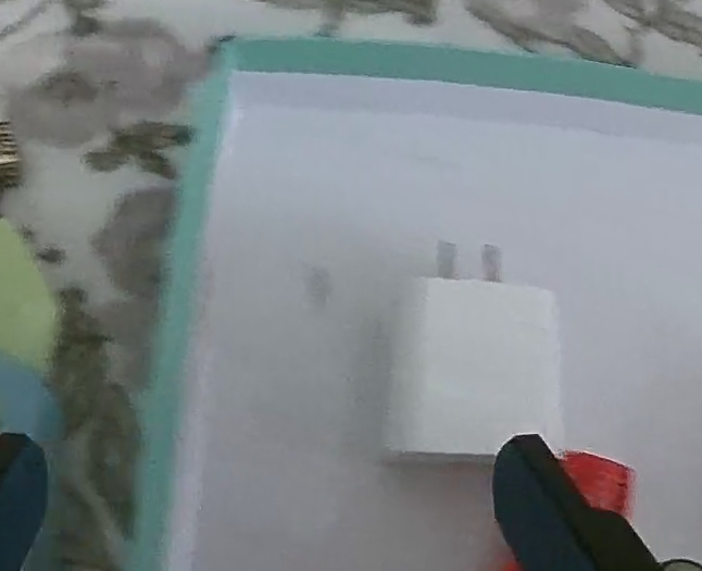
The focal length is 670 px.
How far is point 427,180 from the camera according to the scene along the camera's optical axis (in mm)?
201

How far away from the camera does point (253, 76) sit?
193mm

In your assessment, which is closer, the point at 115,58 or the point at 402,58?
the point at 402,58

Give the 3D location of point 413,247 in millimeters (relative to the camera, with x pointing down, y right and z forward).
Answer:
(-11, 18, 192)

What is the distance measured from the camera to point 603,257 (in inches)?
7.66

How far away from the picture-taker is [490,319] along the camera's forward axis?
0.156 meters

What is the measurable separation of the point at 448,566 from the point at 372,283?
0.261 feet

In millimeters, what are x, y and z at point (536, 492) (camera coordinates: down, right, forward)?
(32, 29, 98)

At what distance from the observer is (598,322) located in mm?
187

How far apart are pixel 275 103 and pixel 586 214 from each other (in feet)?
0.339

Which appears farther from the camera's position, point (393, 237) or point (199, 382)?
point (393, 237)

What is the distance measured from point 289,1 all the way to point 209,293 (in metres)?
0.117

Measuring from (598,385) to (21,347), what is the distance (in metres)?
0.154

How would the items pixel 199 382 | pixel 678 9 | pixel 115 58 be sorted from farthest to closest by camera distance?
pixel 678 9 > pixel 115 58 > pixel 199 382

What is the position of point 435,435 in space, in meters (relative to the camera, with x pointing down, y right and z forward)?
(0.033, 0.019, 0.144)

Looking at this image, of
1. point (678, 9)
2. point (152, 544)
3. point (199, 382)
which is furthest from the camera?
point (678, 9)

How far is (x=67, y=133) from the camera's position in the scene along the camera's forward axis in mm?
204

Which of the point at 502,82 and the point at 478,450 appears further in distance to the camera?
the point at 502,82

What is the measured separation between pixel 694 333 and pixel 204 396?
0.481ft

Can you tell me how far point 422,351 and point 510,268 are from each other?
5.4 centimetres

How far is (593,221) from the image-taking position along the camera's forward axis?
0.199 meters

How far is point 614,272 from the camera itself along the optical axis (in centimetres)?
19.3

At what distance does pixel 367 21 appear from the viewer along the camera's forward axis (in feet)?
0.744
